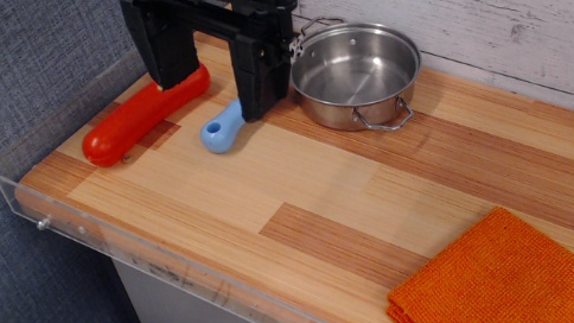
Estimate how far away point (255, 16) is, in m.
0.31
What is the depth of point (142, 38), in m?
0.34
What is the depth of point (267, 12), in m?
0.31
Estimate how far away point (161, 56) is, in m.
0.35
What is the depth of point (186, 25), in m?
0.33
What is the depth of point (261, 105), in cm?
32.8
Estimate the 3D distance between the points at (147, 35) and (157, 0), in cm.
1.7
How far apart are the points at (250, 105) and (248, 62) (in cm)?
2.6
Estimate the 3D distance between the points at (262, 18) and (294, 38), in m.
0.02
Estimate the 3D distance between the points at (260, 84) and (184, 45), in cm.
6.8
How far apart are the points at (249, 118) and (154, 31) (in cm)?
6.1
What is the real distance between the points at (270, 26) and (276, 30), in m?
0.005
